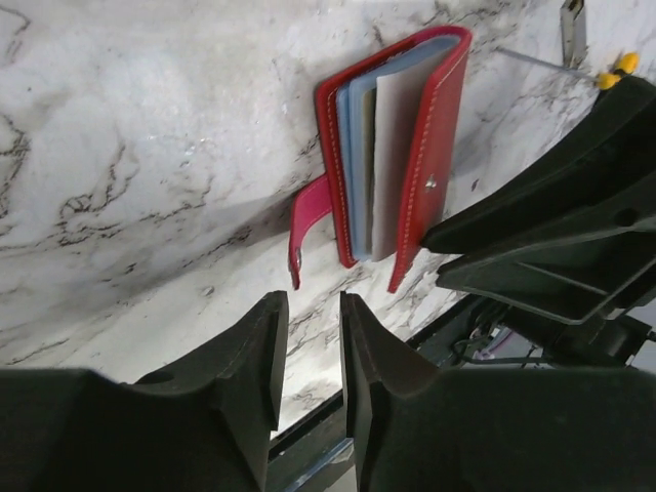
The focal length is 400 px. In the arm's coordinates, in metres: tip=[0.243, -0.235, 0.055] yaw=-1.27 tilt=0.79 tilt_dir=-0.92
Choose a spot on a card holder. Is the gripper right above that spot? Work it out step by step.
Card holder: at (424, 169)
Where the gripper would land: (249, 253)
Gap right in the image ≈ 0.056 m
Gap up in the image ≈ 0.037 m
Image right, in the arm's axes = (cos(yaw), sin(yaw)) = (cos(-1.27), sin(-1.27)) = (0.296, -0.955)
Image up, in the arm's axes = (-sin(yaw), cos(yaw)) = (0.955, 0.296)
Move = gap right × image right + gap up × image up = 0.056 × (0.296, -0.955) + 0.037 × (0.955, 0.296) = (0.052, -0.043) m
Goal = tip + move = (0.243, -0.235) + (0.052, -0.043) = (0.295, -0.278) m
Distance to move = √(0.052² + (-0.043)²) = 0.067 m
Lined up (within 0.02 m)? 0.067 ≥ 0.02, so no
